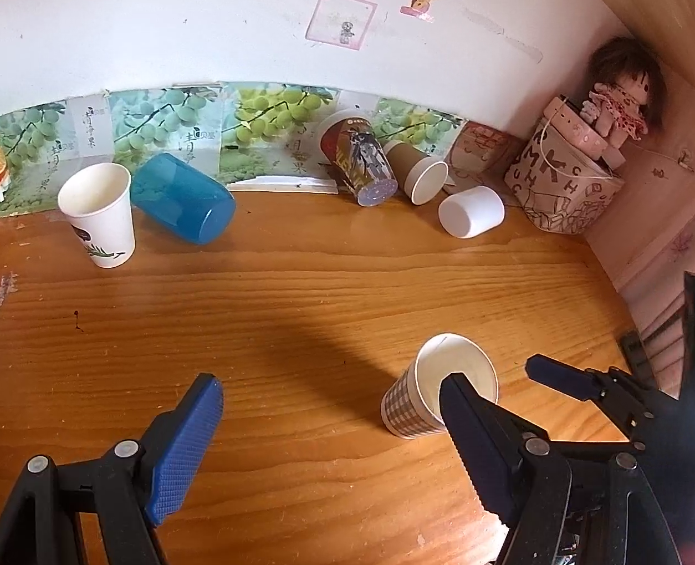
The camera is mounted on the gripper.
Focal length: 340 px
How far back from the lens is the surface at (255, 69) (metres)? Answer: About 0.344 m.
The surface at (599, 309) is less than 0.23 m from camera, true? True or false? Answer: False.
Give me the range from the camera to the surface at (487, 196). Give it in metres. Answer: 0.434 m.
In this picture, how far from the camera is the surface at (243, 59) (metres)? Answer: The camera is 0.329 m from the surface at (243, 59).
What is the direct line distance between the surface at (487, 196) and the surface at (599, 309) (metres)? Answer: approx 0.299 m
Does the surface at (619, 289) or the surface at (430, 108) sit farther from the camera? Answer: Looks like the surface at (619, 289).
How far does the surface at (485, 162) lie from the point of view of this shot (metres)? Answer: Depth: 0.573 m.
